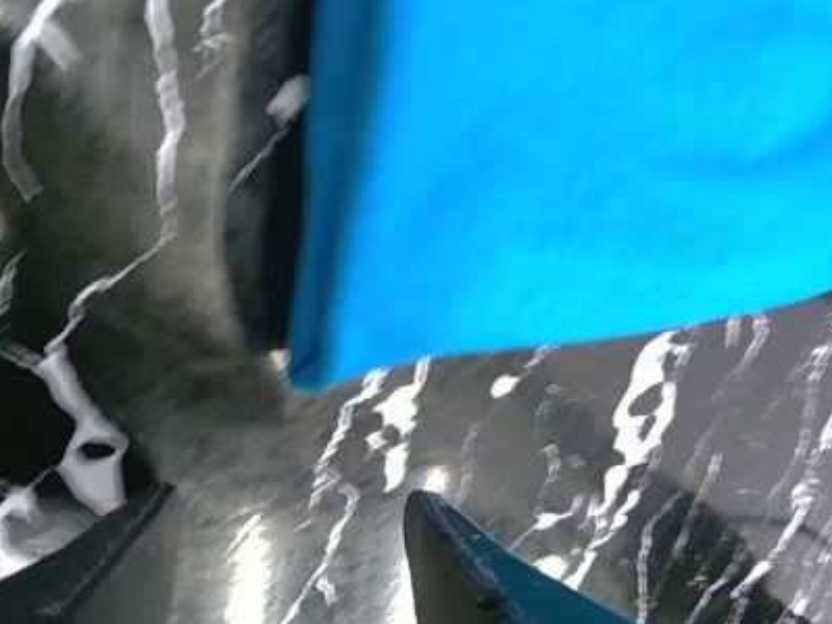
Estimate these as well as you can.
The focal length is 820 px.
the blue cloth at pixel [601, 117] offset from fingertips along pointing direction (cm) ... 5
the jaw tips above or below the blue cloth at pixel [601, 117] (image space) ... below
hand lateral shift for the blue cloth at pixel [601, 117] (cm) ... right: 5
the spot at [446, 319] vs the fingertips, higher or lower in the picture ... higher
